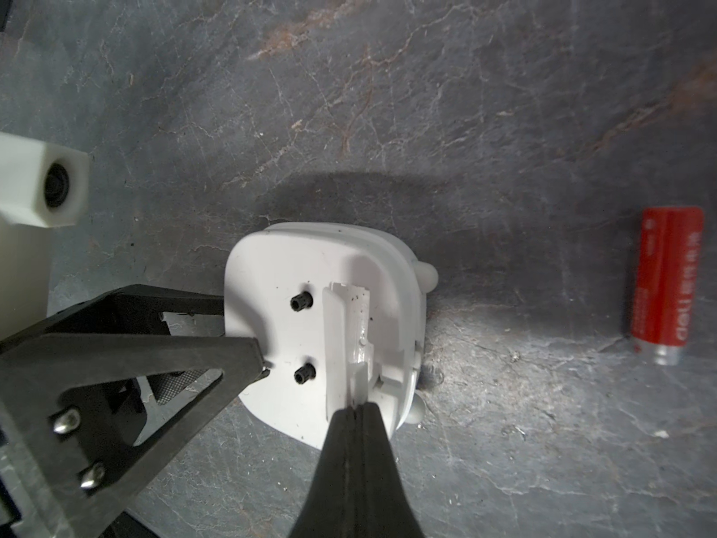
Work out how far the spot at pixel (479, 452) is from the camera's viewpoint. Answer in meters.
Approximately 0.145 meters.
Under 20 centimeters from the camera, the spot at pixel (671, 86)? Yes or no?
yes
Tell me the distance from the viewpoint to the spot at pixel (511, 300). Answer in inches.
Close to 5.0 inches.
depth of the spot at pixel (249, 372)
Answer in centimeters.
About 13.4 centimeters from the camera.
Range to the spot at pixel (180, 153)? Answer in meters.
About 0.193 meters.
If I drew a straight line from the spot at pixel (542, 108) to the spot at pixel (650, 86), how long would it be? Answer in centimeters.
roughly 3.0 centimeters
